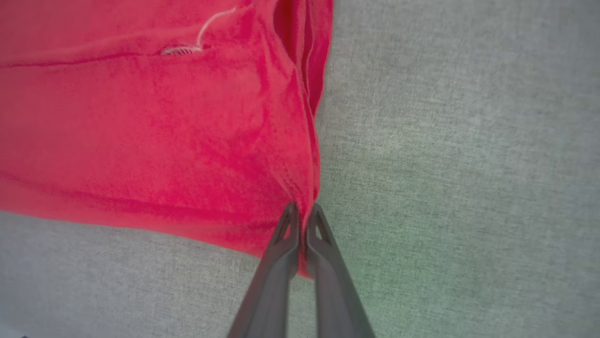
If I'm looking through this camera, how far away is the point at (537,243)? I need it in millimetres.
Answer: 98
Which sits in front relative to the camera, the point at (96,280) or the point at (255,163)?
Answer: point at (255,163)
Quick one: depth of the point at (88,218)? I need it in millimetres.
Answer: 124
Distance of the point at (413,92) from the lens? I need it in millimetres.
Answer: 105
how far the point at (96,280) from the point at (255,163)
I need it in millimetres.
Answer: 123
